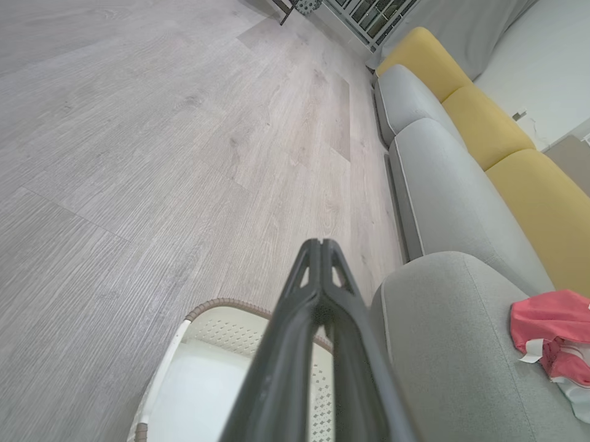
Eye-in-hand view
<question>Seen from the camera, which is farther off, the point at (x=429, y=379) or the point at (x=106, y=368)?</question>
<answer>point at (x=429, y=379)</answer>
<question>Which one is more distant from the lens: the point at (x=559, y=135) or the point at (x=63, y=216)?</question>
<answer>point at (x=559, y=135)</answer>
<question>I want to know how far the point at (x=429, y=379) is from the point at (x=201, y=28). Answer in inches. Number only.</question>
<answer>56.1</answer>
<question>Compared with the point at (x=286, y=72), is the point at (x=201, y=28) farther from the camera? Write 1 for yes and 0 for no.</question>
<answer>0</answer>
